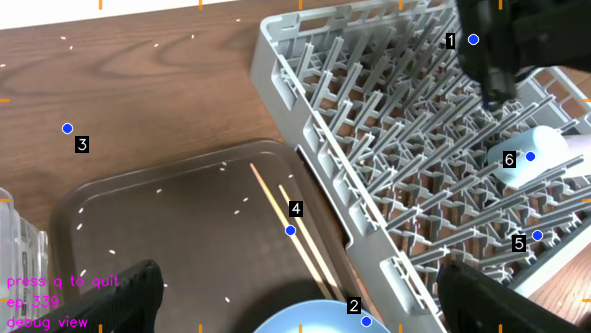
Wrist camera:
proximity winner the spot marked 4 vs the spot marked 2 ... the spot marked 2
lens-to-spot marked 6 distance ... 445 millimeters
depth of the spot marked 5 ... 447 millimeters
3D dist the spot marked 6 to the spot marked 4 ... 360 millimeters
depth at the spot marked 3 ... 411 millimeters
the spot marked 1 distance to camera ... 257 millimeters
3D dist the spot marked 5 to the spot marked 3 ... 662 millimeters
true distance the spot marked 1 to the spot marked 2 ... 291 millimeters
